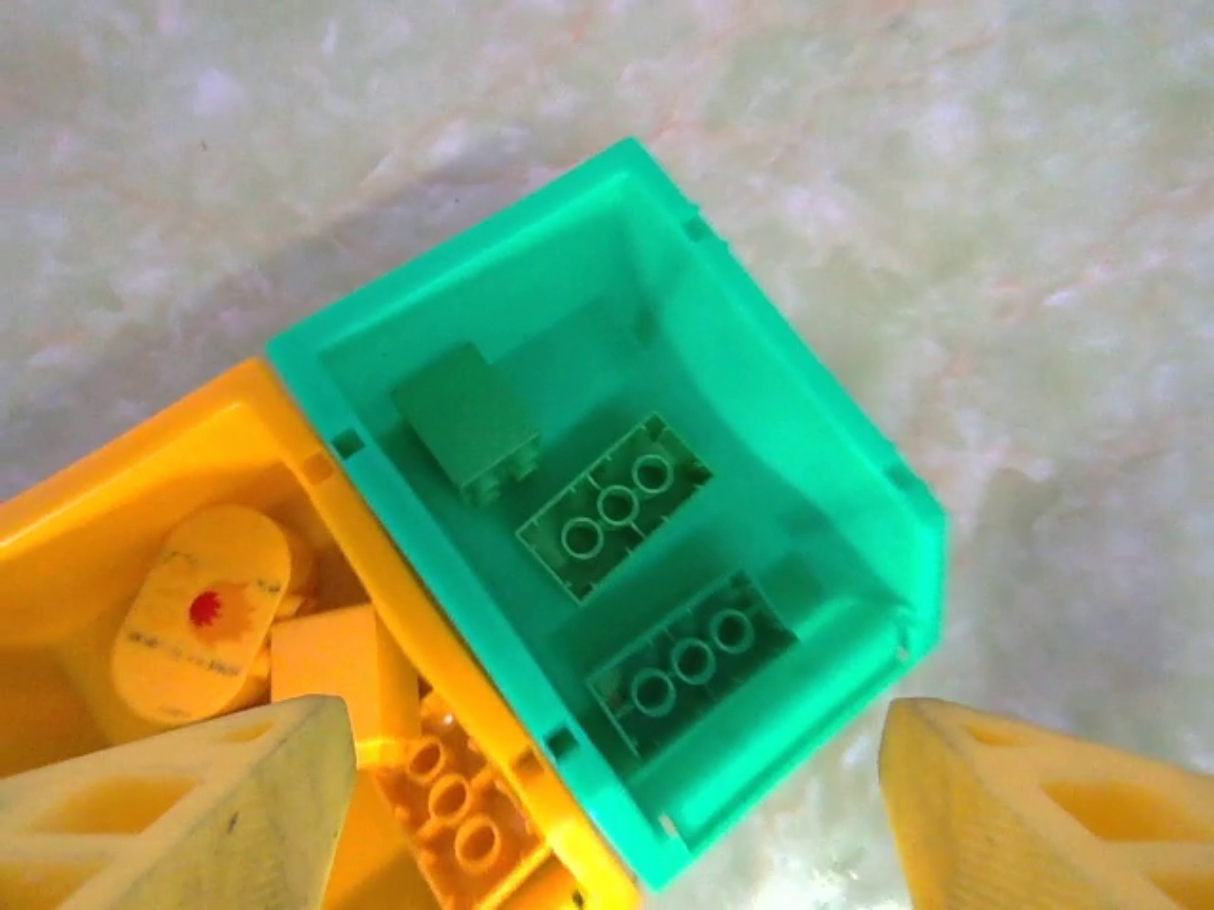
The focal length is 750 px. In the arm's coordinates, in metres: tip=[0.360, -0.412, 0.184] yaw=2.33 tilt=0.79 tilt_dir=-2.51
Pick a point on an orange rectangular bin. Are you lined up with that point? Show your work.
Orange rectangular bin: pixel (82, 535)
Spot straight below the gripper: (556, 672)
Error right in the image ≈ -0.125 m
Error up in the image ≈ 0.033 m
Image right, in the arm's axes = (cos(yaw), sin(yaw)) = (cos(2.33), sin(2.33)) = (-0.688, 0.725)
Image up, in the arm's axes = (-sin(yaw), cos(yaw)) = (-0.725, -0.688)
Move = error right × image right + error up × image up = -0.125 × (-0.688, 0.725) + 0.033 × (-0.725, -0.688) = (0.062, -0.113) m
Target = tip + move = (0.360, -0.412) + (0.062, -0.113) = (0.422, -0.525) m
Length of the move = √(0.062² + (-0.113)²) = 0.129 m
Lined up (within 0.02 m)? 0.129 ≥ 0.02, so no
